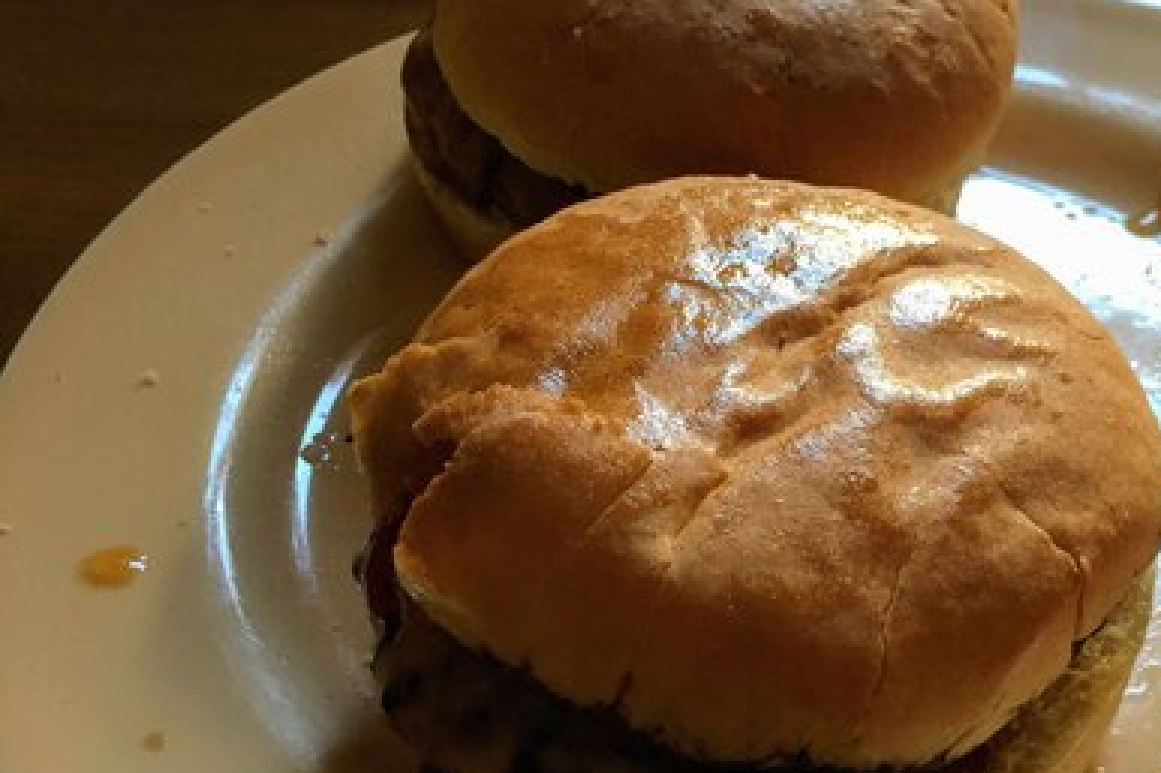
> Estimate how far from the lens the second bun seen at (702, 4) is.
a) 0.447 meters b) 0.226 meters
a
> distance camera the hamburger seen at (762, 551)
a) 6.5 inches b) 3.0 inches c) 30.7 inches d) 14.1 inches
d
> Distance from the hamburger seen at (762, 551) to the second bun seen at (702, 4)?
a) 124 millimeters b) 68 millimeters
a
